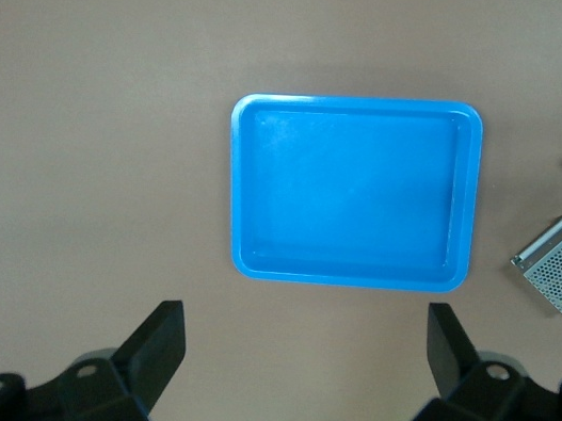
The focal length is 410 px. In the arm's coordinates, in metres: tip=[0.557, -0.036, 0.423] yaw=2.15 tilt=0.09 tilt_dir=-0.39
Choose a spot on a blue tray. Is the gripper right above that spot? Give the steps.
Blue tray: at (353, 189)
Going straight down, the gripper lands at: (346, 172)
Error right in the picture ≈ 0.010 m
Error up in the picture ≈ -0.025 m
Picture right, in the arm's axes = (cos(yaw), sin(yaw)) = (cos(2.15), sin(2.15)) = (-0.547, 0.837)
Picture up, in the arm's axes = (-sin(yaw), cos(yaw)) = (-0.837, -0.547)
Move = error right * picture right + error up * picture up = 0.010 * (-0.547, 0.837) + (-0.025) * (-0.837, -0.547) = (0.015, 0.022) m
Target = tip + move = (0.557, -0.036) + (0.015, 0.022) = (0.572, -0.014) m
Distance to move = sqrt(0.015^2 + 0.022^2) = 0.027 m
Lined up (within 0.02 m)? 0.027 >= 0.02, so no
